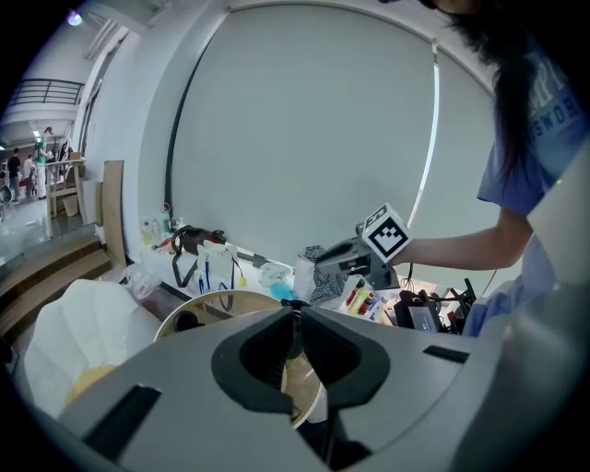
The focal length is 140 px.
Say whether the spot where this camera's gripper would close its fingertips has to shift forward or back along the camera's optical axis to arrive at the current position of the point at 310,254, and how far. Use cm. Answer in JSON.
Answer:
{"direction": "forward", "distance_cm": 65.6}

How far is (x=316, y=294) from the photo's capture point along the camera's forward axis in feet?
2.27

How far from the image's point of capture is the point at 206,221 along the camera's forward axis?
2.917 feet

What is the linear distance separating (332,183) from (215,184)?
726mm

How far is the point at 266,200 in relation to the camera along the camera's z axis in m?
0.78

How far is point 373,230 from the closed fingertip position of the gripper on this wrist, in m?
0.17

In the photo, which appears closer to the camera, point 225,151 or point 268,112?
point 268,112

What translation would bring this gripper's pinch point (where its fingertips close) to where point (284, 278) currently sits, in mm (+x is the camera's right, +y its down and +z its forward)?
(-87, 204, 732)

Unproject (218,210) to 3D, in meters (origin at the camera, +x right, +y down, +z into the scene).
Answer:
(-0.527, -0.179, 0.849)

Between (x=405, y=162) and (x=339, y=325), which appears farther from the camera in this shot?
(x=405, y=162)

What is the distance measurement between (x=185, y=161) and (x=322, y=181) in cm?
97.4

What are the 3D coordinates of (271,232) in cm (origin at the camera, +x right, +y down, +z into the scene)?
(-15.5, -2.8, 83.5)

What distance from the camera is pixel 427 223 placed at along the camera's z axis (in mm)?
688

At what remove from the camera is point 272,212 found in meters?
0.80

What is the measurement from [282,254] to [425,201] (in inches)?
37.37

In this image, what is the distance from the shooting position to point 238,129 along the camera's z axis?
67.1 centimetres

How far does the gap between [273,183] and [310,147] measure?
0.28 meters

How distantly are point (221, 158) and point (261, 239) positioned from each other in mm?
576

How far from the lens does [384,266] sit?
0.753 feet

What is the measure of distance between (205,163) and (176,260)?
671 mm

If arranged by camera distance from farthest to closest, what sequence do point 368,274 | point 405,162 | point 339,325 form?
1. point 405,162
2. point 368,274
3. point 339,325

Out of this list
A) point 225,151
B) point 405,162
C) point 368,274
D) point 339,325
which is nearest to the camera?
point 339,325

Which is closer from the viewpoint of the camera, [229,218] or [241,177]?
[241,177]

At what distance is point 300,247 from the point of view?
2.732 ft

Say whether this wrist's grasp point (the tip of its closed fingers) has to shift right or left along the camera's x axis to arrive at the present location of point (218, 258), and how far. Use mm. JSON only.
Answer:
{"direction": "left", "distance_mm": 447}

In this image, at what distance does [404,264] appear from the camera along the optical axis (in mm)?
796

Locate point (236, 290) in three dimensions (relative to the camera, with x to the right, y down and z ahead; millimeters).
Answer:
(-303, 267, 639)
